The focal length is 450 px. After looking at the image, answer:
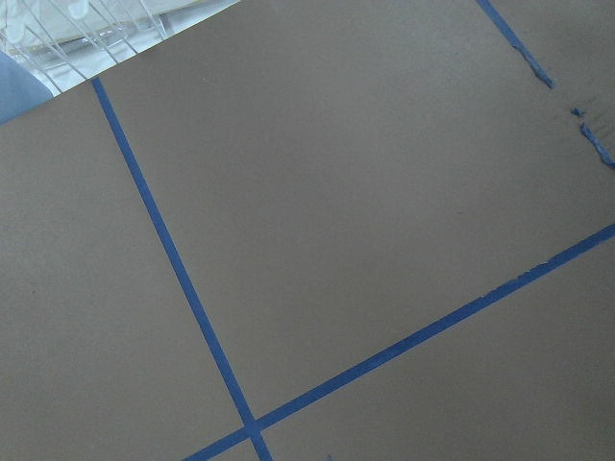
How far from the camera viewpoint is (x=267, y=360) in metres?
0.402

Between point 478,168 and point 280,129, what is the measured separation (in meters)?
0.197

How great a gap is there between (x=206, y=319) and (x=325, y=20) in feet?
1.094

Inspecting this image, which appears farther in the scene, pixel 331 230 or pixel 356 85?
pixel 356 85

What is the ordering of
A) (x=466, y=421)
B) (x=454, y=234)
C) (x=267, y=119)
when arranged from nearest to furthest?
(x=466, y=421)
(x=454, y=234)
(x=267, y=119)

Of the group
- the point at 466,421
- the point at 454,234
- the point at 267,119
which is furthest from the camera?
the point at 267,119

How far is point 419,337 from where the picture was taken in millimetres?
396

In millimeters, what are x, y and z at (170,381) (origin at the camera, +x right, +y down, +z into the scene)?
(-124, 135, 405)

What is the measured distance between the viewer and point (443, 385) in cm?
38.5

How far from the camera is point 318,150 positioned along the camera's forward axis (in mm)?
445

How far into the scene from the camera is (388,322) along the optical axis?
0.401 meters

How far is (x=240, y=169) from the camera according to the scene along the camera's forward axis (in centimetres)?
44.7

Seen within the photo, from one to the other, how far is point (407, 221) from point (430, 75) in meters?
0.155

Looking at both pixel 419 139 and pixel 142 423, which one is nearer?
pixel 142 423

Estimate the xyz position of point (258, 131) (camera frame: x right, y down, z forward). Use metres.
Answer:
(-0.050, -0.104, 0.455)

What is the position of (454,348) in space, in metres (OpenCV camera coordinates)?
(0.128, 0.101, 0.391)

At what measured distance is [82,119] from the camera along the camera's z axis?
47.5 centimetres

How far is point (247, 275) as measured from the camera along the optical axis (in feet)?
1.384

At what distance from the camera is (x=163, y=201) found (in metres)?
0.446

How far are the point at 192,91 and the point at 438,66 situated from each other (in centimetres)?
25.6

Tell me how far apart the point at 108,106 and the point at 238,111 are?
0.469 feet

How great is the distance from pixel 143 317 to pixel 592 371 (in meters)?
0.400

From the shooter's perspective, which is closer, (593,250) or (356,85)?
(593,250)
